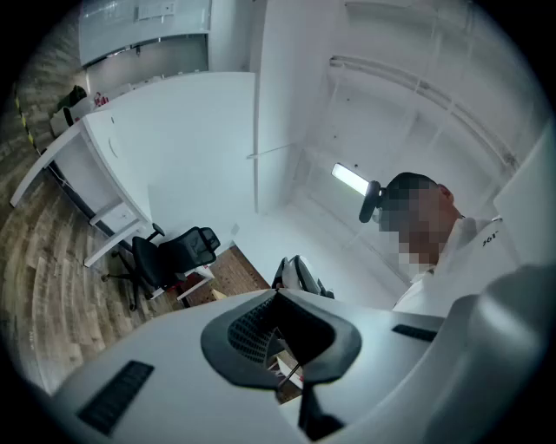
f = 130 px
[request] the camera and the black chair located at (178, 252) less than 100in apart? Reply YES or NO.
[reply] YES
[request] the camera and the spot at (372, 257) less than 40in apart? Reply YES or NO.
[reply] NO
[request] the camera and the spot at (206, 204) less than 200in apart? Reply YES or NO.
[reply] YES
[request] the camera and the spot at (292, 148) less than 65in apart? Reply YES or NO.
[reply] NO
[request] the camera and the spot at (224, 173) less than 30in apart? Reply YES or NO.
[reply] NO
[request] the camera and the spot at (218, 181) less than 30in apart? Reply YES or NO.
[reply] NO
